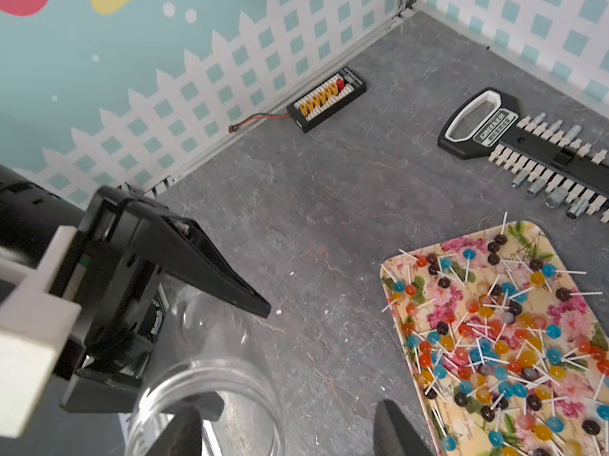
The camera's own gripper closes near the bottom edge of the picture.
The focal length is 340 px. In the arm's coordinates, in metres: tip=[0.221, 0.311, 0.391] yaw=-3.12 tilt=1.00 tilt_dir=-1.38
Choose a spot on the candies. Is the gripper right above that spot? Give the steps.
Candies: pixel (516, 366)
Spot straight below the gripper: (362, 445)
Error right in the picture ≈ 0.182 m
Error up in the picture ≈ 0.075 m
Picture right, in the arm's axes = (cos(yaw), sin(yaw)) = (cos(-3.12), sin(-3.12)) = (-1.000, -0.022)
Picture up, in the arm's axes = (-sin(yaw), cos(yaw)) = (0.022, -1.000)
Move = error right × picture right + error up × picture up = 0.182 × (-1.000, -0.022) + 0.075 × (0.022, -1.000) = (-0.180, -0.079) m
New position = tip + move = (0.221, 0.311) + (-0.180, -0.079) = (0.041, 0.232) m
Distance to move = √((-0.180)² + (-0.079)²) = 0.197 m
Lined up (within 0.02 m)? 0.197 ≥ 0.02, so no
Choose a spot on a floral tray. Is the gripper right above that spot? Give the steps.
Floral tray: pixel (389, 281)
Spot straight below the gripper: (362, 445)
Error right in the picture ≈ 0.056 m
Error up in the picture ≈ 0.190 m
Picture right, in the arm's axes = (cos(yaw), sin(yaw)) = (cos(-3.12), sin(-3.12)) = (-1.000, -0.022)
Picture up, in the arm's axes = (-sin(yaw), cos(yaw)) = (0.022, -1.000)
Move = error right × picture right + error up × picture up = 0.056 × (-1.000, -0.022) + 0.190 × (0.022, -1.000) = (-0.052, -0.191) m
New position = tip + move = (0.221, 0.311) + (-0.052, -0.191) = (0.169, 0.120) m
Distance to move = √((-0.052)² + (-0.191)²) = 0.198 m
Lined up (within 0.02 m)? 0.198 ≥ 0.02, so no
